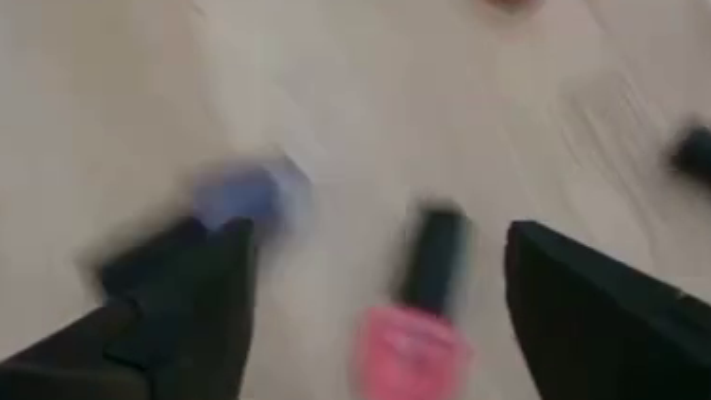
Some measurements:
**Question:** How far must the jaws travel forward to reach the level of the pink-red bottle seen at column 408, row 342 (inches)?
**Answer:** roughly 1.1 in

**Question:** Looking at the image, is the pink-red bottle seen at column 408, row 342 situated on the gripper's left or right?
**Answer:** right

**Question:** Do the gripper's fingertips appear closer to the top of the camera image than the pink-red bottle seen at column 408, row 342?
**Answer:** yes

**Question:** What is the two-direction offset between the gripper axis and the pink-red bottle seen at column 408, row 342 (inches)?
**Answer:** right 0.4 in, down 1.8 in

